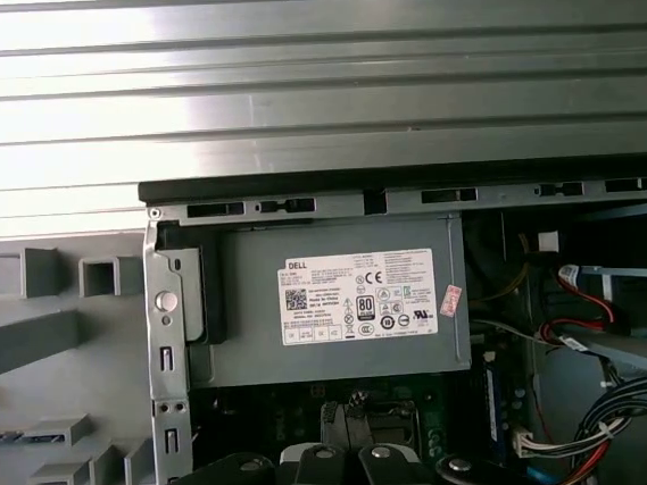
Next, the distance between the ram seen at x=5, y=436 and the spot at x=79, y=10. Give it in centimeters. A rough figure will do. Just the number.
36

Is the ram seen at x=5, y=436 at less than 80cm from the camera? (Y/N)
Y

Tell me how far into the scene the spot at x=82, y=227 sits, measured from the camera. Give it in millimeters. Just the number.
374

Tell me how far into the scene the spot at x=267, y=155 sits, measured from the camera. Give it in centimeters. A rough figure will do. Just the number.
38

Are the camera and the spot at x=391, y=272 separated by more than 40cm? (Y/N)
N

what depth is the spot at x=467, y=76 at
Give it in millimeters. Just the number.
391

